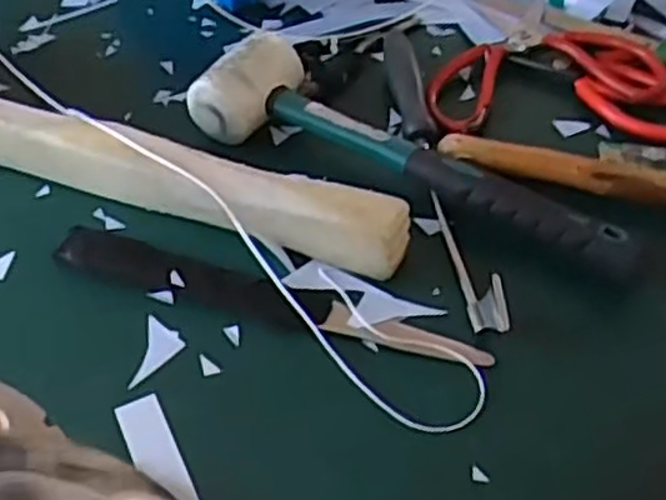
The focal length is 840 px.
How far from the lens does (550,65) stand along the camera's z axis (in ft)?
1.83

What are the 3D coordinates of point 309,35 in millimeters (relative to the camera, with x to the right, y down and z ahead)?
(-17, -155, 607)

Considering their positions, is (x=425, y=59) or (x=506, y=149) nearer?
(x=506, y=149)

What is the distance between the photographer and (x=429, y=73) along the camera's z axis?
573mm

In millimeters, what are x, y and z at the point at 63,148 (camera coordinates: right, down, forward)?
(-158, -60, 492)

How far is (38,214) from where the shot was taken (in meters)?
0.50

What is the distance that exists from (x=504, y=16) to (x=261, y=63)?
0.18 metres

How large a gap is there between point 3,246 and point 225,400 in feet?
0.56

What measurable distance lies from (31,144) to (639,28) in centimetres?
41.5

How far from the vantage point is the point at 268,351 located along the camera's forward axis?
0.42 metres

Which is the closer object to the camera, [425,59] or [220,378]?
[220,378]

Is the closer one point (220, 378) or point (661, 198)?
point (220, 378)

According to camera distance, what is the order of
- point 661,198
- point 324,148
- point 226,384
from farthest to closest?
point 324,148 > point 661,198 > point 226,384

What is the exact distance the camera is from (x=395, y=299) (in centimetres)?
44.1

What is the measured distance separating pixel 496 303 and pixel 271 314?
0.376ft

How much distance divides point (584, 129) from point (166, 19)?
0.32 meters

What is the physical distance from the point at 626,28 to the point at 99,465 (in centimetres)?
52.7

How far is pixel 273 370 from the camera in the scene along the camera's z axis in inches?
16.35

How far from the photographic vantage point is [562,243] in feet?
1.46

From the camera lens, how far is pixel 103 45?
2.009ft

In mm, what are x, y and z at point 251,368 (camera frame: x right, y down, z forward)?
(-40, 59, 418)

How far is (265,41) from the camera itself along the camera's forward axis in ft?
1.73

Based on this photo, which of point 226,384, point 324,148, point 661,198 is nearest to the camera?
point 226,384
